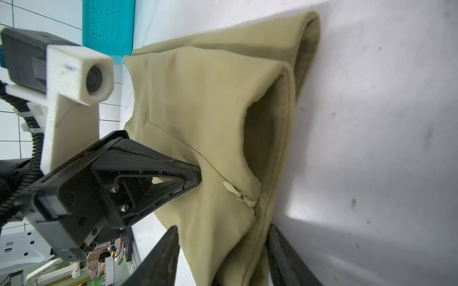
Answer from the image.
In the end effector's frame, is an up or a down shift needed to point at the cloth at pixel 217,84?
Up.

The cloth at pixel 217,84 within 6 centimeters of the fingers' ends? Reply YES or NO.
NO.

